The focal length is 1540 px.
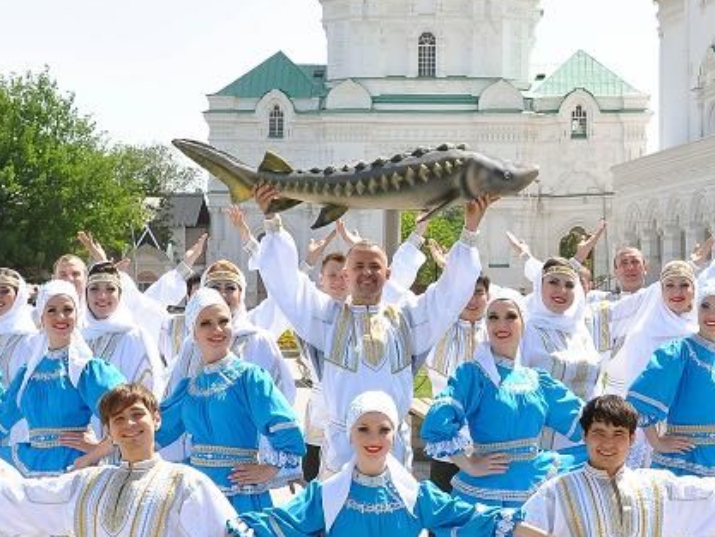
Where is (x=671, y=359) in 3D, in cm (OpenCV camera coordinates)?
(174, 50, 842)

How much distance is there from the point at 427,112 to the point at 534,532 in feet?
238

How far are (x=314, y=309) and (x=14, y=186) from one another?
64077 mm

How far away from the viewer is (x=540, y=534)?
6.51 metres

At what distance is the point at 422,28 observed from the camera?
79539mm

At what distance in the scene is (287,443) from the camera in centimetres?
772

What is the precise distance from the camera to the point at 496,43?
79647 millimetres

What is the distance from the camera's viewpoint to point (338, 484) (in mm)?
6641

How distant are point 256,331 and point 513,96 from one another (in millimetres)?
69580

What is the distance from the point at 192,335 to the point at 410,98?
71.8m

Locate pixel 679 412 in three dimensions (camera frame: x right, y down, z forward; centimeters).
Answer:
(178, 79, 839)

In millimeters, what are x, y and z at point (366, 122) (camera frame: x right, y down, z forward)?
(454, -7372, 78132)

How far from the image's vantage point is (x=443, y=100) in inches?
3131

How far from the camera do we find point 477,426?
7.95 m

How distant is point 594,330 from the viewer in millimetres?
13917

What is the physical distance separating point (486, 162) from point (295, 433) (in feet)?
10.1

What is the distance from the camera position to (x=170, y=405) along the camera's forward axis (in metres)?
8.07

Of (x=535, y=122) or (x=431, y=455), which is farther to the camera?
(x=535, y=122)

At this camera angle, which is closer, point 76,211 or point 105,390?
point 105,390

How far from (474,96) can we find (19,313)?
229 ft

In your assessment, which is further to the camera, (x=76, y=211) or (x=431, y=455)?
(x=76, y=211)
